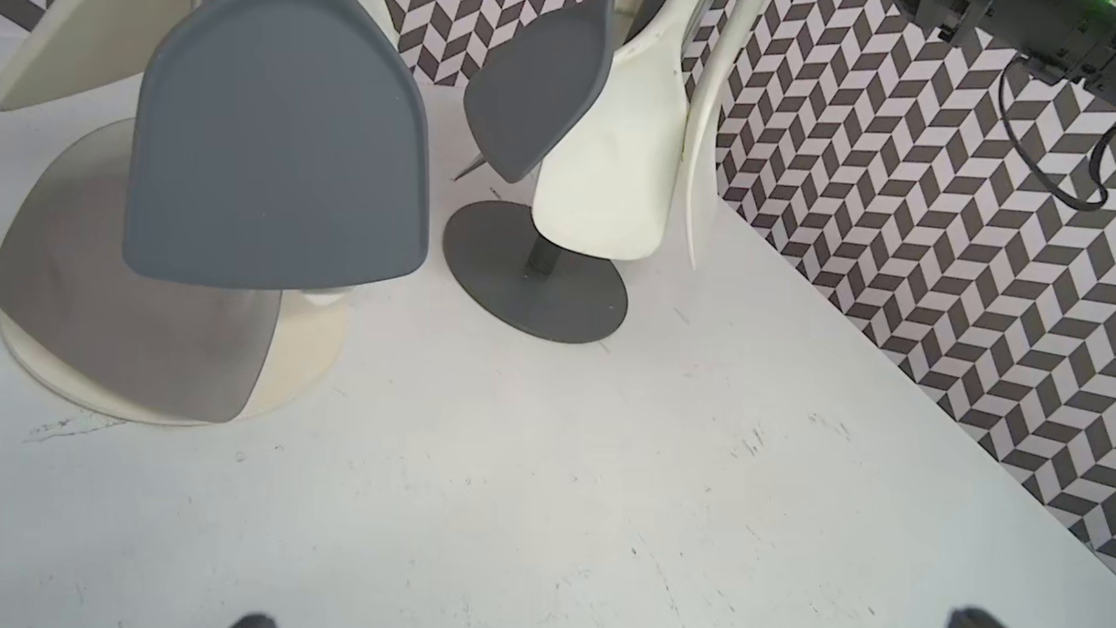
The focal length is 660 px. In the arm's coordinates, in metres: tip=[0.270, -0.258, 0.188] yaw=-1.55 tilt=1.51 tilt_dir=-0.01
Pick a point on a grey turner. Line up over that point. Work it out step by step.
Grey turner: pixel (280, 124)
Going straight down, the gripper lands: below the picture
Error right in the picture ≈ -0.093 m
Error up in the picture ≈ 0.147 m
Picture right, in the arm's axes = (cos(yaw), sin(yaw)) = (cos(-1.55), sin(-1.55)) = (0.021, -1.000)
Picture up, in the arm's axes = (-sin(yaw), cos(yaw)) = (1.000, 0.021)
Move = error right * picture right + error up * picture up = -0.093 * (0.021, -1.000) + 0.147 * (1.000, 0.021) = (0.145, 0.096) m
Goal = tip + move = (0.270, -0.258) + (0.145, 0.096) = (0.415, -0.162) m
Length of the move = sqrt(0.145^2 + 0.096^2) = 0.174 m
Already lined up (within 0.02 m)? 0.174 >= 0.02, so no
